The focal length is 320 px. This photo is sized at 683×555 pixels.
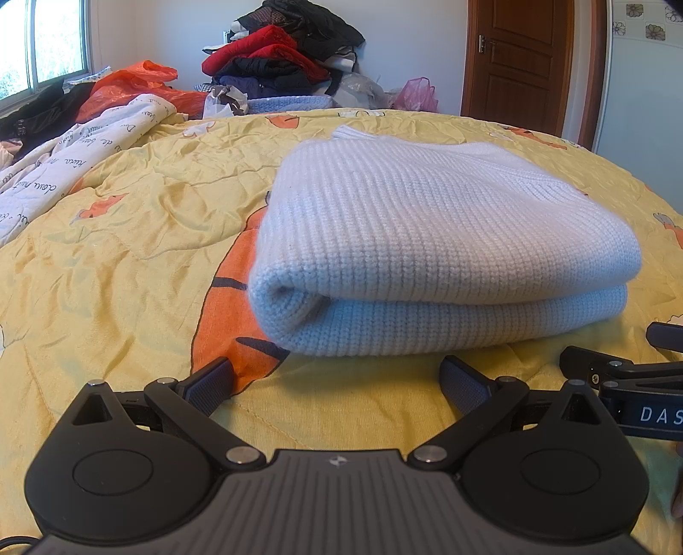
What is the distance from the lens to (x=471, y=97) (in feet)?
6.104

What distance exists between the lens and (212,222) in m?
0.243

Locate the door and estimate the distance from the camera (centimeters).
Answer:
[517,60], 160.9 centimeters

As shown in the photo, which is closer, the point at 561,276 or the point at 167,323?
the point at 561,276

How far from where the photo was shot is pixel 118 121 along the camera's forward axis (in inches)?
17.64

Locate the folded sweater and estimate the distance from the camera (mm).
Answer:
[431,239], 125 mm

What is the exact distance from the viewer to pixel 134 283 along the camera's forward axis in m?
0.186

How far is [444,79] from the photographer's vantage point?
1858 mm

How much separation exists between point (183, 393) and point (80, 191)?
0.429 m

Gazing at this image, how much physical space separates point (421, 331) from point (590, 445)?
3.64 inches

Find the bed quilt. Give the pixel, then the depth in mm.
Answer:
[128, 265], 200 mm

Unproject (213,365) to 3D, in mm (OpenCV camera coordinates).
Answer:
(-51, 33, 123)

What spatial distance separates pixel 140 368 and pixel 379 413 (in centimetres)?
11.9

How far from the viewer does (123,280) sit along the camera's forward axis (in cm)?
18.7

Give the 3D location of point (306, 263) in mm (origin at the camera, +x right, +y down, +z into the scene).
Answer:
(-11, -8, 115)

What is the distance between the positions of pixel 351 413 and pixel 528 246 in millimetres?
109

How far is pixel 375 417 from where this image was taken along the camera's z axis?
0.125m

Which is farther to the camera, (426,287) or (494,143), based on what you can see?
(494,143)

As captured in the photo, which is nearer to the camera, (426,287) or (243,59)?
(426,287)

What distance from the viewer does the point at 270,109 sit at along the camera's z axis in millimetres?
803
